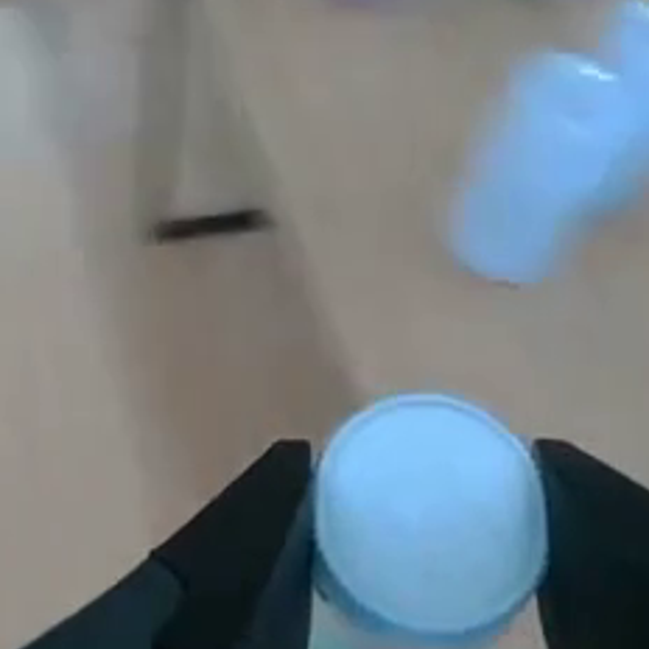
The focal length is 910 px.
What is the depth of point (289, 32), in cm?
31.6
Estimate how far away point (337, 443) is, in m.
0.102
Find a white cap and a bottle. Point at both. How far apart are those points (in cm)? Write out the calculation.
White cap: at (432, 516), depth ≈ 9.9 cm
Bottle: at (527, 202), depth ≈ 24.8 cm
Offset in the image plane ≈ 6.9 cm
Depth offset = 24.8 − 9.9 = 14.9 cm
Total distance = √(offset in the image plane² + depth offset²) = √(6.9² + 14.9²) = 16.4 cm
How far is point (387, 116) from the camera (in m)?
0.301
